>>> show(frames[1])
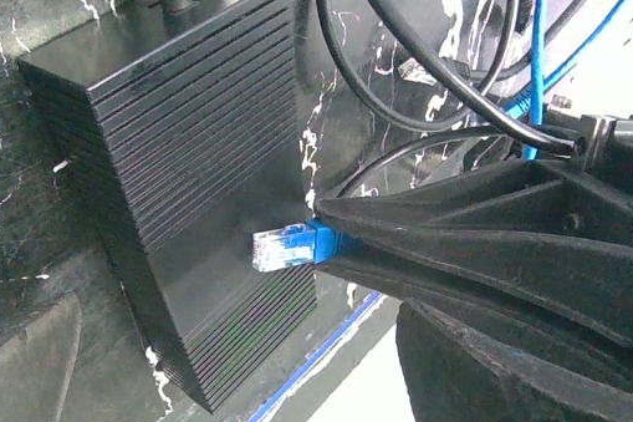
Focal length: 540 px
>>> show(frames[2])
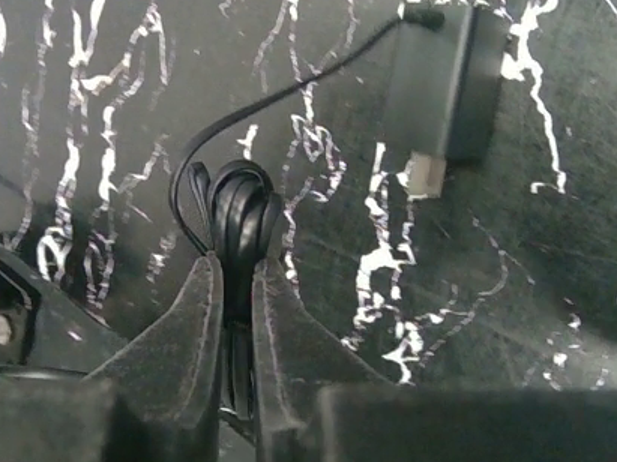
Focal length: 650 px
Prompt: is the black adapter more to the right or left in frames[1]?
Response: left

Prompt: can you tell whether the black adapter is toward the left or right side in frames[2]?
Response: right

